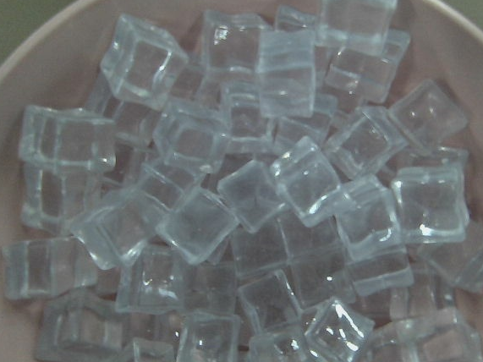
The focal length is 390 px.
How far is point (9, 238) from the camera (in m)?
0.155
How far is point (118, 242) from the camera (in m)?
0.160
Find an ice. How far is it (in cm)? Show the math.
Pixel: (143, 62)
Opposite edges: (128, 100), (158, 27)
Size in pixels = √((158 - 128)² + (100 - 27)²) = 79 px
True size ≈ 3.1 cm
Distance = focal length · true size / size in pixels = 390 · 3.1 / 79 = 15.3 cm
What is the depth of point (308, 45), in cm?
15.9
